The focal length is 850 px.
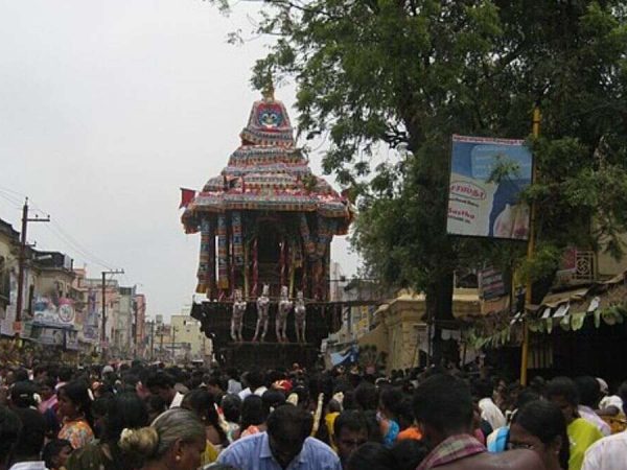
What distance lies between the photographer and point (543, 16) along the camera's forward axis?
51.5 feet

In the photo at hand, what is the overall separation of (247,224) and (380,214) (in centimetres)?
1975

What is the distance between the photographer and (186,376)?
42.2 feet

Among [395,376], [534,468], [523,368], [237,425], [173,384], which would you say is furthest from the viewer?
[395,376]

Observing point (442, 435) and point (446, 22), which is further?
point (446, 22)

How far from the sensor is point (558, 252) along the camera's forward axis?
1345 centimetres

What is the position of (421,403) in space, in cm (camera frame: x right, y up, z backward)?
(44, -69, -351)

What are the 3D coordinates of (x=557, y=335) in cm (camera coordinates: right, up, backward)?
(467, -193, -1654)

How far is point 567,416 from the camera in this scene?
240 inches

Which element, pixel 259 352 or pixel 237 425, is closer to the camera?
pixel 237 425

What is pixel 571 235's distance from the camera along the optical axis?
45.8ft

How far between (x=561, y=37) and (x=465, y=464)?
1401cm

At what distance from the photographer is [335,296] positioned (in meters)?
71.8

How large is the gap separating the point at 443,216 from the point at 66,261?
5750cm

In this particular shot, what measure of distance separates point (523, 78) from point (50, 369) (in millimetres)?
9693

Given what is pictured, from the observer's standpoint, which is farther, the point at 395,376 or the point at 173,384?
the point at 395,376

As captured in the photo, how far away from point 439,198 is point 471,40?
2858 millimetres

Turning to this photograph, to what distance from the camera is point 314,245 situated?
35160mm

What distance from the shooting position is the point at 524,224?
13321 millimetres

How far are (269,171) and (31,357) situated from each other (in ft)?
47.3

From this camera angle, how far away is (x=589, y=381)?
7064 millimetres

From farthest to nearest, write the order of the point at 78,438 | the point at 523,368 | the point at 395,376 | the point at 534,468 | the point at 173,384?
the point at 395,376 → the point at 523,368 → the point at 173,384 → the point at 78,438 → the point at 534,468

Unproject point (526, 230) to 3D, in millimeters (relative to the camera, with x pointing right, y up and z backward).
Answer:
(3278, 73, -13299)
